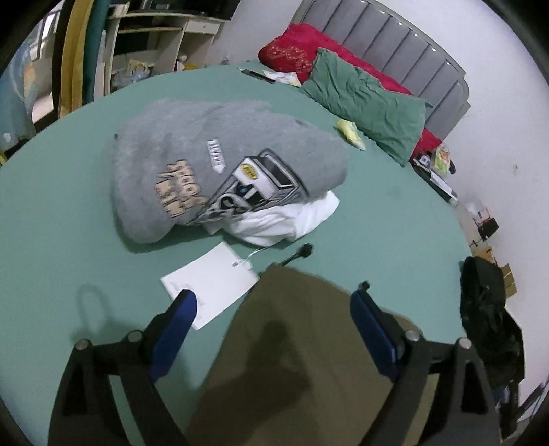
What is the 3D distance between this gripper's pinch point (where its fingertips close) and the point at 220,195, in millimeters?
106

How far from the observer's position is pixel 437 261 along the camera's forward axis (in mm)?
487

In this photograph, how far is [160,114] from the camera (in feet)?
0.641

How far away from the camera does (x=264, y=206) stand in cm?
22.7

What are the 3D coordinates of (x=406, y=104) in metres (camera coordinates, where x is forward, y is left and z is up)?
(0.714, -0.640, 0.624)

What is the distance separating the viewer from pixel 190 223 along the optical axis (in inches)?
7.96

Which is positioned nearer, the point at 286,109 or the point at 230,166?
the point at 230,166

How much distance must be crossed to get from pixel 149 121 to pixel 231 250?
7.38 inches

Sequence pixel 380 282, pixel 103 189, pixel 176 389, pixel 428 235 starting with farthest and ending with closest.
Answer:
pixel 428 235
pixel 380 282
pixel 103 189
pixel 176 389

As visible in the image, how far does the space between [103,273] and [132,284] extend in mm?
39

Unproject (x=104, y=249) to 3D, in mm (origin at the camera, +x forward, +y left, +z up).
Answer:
(184, 192, -17)

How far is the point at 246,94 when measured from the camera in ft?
1.884

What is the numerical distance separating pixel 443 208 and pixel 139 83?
4.572 feet

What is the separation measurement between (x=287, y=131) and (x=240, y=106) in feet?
0.227

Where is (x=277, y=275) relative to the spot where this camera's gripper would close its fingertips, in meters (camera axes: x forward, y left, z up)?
(0.115, -0.006, -0.013)

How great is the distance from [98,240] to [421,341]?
0.293m

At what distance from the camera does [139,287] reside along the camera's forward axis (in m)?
0.184

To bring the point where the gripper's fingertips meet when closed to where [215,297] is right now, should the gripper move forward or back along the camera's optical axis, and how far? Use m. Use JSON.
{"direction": "forward", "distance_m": 0.082}

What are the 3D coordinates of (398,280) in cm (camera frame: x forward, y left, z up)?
(35.1, -24.3, -8.9)

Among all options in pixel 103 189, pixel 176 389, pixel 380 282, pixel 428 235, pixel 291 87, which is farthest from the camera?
pixel 291 87

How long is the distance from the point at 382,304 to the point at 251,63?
125.5 centimetres

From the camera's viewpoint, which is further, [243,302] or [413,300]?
[413,300]

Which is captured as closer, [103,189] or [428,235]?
[103,189]

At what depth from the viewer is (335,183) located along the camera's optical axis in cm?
26.6

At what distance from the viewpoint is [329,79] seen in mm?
817

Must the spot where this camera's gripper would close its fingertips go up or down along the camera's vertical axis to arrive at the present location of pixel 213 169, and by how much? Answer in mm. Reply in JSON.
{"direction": "up", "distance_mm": 94}

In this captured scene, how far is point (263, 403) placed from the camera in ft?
0.502
